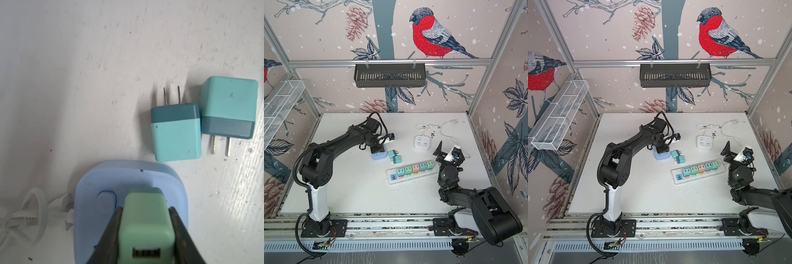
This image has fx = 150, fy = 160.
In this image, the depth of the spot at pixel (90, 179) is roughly 117 mm.
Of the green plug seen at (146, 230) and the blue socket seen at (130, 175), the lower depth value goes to the green plug.
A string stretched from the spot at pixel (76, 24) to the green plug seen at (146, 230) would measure 187 mm.
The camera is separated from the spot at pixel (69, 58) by 164 mm.
